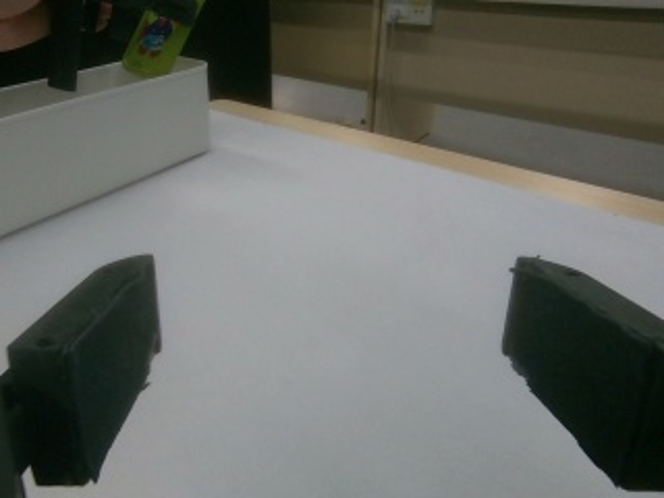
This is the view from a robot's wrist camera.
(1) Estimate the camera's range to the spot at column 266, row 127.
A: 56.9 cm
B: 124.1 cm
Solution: A
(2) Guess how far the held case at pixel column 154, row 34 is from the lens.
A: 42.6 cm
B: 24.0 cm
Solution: A
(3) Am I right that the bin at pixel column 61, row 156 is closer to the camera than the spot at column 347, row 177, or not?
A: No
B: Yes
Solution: B
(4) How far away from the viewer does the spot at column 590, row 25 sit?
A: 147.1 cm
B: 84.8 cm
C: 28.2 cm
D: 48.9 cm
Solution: A
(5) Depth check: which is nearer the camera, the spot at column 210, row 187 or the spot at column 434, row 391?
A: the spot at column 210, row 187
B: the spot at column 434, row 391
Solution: B
